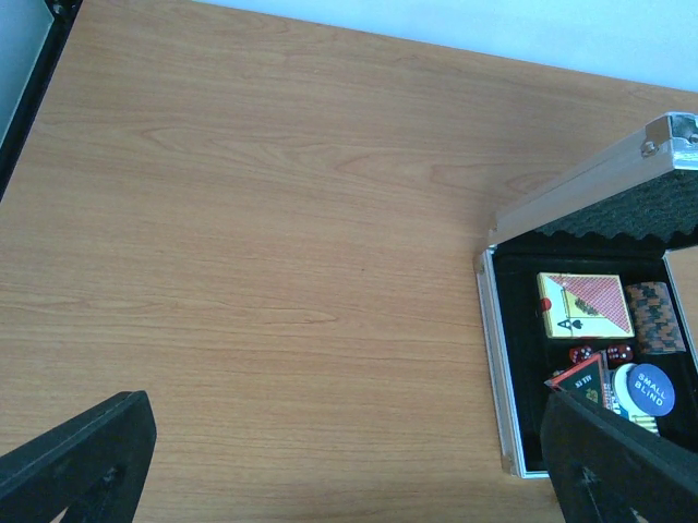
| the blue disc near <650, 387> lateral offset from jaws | 282 millimeters to the right |
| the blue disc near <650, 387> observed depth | 393 millimeters |
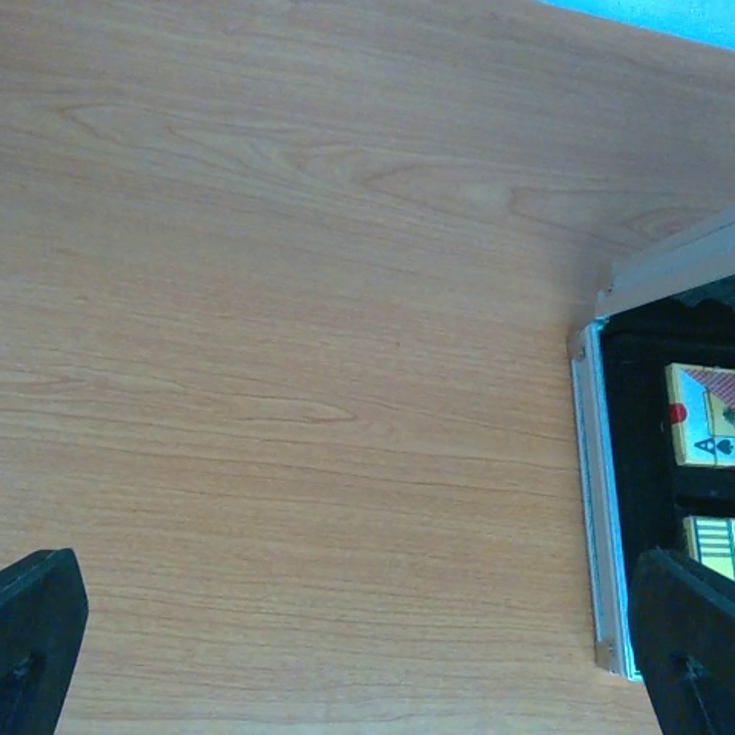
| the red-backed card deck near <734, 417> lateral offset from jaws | 240 millimeters to the right |
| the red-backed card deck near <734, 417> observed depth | 377 millimeters |
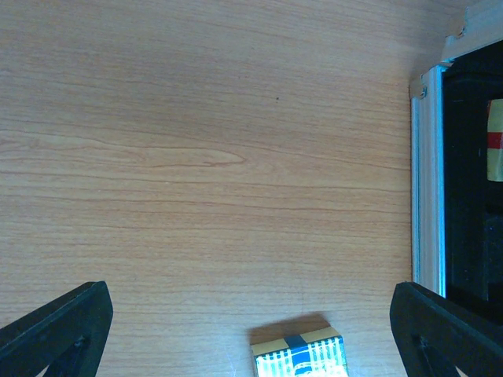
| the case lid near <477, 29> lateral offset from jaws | 142 millimeters to the right |
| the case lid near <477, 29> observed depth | 191 millimeters |
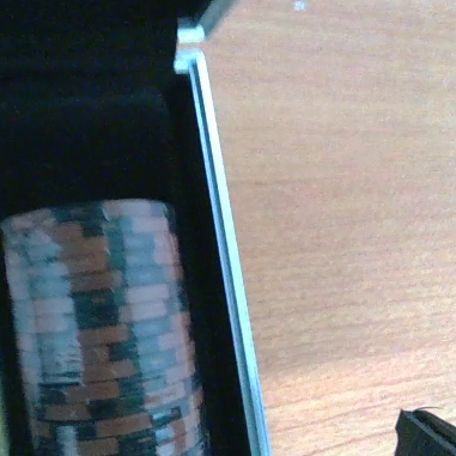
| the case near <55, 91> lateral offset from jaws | 26 millimeters to the left |
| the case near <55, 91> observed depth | 100 millimeters |
